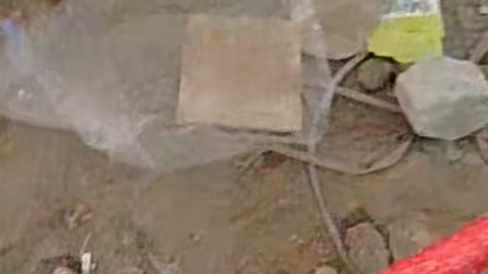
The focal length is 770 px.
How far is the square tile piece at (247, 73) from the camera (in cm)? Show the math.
Opposite edges: (179, 75), (302, 74)
True span ≈ 11.6 cm
Span in pixels = sqrt((302 - 179)^2 + (75 - 74)^2) = 123 px
Depth = focal length * true span / span in pixels = 770 * 11.6 / 123 = 72.6 cm
